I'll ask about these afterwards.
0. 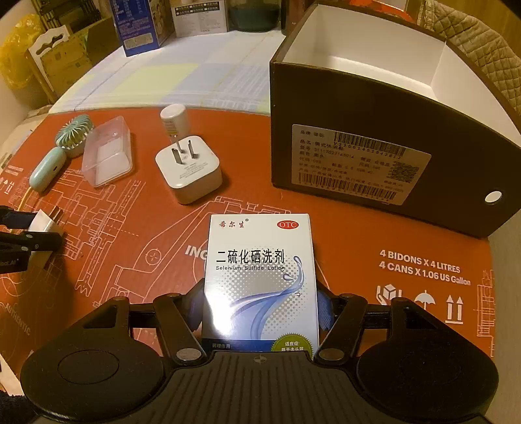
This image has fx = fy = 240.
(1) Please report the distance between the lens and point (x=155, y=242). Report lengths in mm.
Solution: 197 mm
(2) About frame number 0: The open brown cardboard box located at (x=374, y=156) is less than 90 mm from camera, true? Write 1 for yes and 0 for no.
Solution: 0
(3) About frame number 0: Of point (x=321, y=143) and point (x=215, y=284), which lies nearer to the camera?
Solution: Point (x=215, y=284)
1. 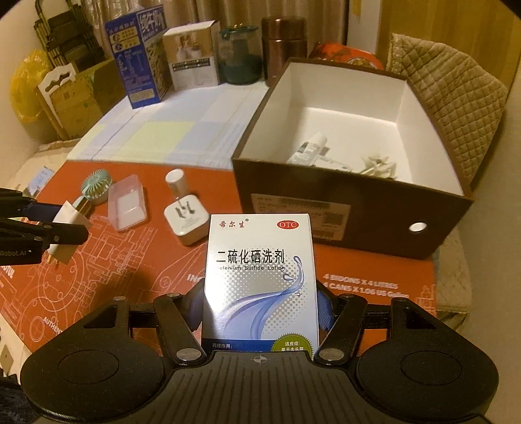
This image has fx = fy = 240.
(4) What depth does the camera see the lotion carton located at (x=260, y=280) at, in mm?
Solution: 120 mm
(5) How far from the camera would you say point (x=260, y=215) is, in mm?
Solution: 140 mm
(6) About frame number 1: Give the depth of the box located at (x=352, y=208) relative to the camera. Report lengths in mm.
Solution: 229 mm
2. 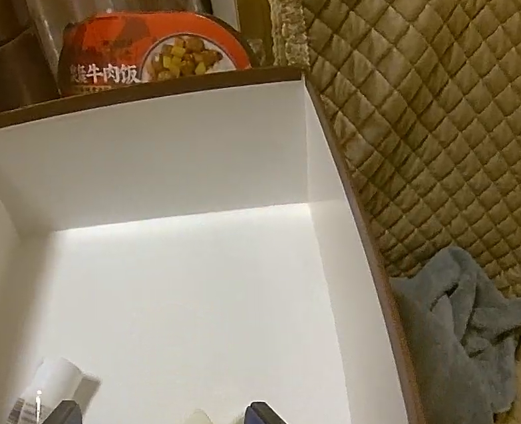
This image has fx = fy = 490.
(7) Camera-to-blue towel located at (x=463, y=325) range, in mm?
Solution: 519 mm
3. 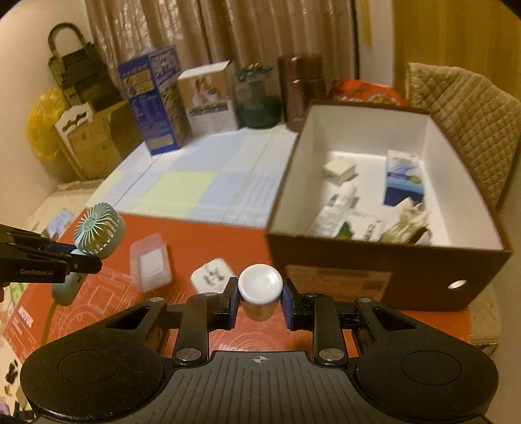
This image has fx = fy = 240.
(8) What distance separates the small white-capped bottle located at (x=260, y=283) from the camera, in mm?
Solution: 124 mm
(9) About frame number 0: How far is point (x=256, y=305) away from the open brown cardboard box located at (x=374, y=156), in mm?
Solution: 126 mm
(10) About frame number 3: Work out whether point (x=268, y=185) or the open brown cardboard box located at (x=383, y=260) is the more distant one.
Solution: Point (x=268, y=185)
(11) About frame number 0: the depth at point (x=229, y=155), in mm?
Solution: 244 mm
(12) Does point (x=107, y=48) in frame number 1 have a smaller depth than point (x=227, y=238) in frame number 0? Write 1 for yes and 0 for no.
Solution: 0
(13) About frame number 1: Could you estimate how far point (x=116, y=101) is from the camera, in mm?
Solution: 1091 mm
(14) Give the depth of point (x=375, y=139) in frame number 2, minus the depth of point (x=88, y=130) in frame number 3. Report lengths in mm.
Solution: -501 mm
